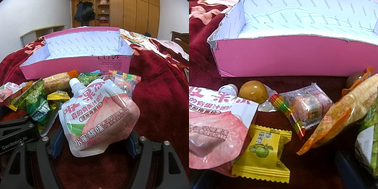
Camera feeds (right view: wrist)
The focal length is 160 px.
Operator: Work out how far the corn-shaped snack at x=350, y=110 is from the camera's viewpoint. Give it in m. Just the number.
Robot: 0.098
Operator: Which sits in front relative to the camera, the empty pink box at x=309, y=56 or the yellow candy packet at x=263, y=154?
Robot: yellow candy packet
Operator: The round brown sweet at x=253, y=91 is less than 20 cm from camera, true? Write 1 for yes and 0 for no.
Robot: 1
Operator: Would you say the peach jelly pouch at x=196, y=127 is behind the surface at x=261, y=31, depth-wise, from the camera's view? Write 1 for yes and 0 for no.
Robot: 0
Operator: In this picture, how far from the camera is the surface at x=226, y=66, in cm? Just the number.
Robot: 15.1
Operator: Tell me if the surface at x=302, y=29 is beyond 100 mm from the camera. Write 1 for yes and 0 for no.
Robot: 1
